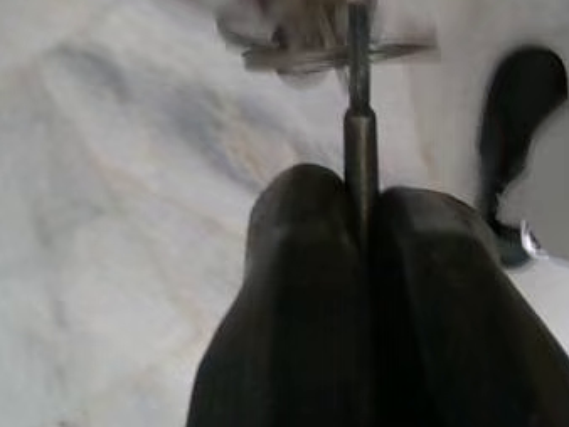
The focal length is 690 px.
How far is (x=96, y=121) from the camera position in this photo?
66.4 cm

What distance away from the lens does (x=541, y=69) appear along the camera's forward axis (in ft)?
1.849

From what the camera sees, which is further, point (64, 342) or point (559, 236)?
point (64, 342)

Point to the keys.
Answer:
(307, 32)

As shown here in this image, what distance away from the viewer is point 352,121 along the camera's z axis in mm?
98

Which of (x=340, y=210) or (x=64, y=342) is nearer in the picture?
(x=340, y=210)

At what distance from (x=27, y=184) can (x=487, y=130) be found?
0.447 meters

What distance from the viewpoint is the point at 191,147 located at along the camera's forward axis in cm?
65.2

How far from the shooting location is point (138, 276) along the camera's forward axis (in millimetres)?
690

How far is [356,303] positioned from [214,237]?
0.605m

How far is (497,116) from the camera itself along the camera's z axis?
1.893 ft

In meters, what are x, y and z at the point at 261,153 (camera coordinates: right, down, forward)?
(-0.021, -0.056, 0.640)

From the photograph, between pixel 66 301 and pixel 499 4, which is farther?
pixel 66 301

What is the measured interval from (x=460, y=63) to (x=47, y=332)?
0.489m

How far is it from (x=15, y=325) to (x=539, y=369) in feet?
2.419

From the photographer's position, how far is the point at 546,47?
571 millimetres

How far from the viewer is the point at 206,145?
2.127 ft

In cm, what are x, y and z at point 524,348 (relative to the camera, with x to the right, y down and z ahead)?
(2.2, 1.2, 6.2)
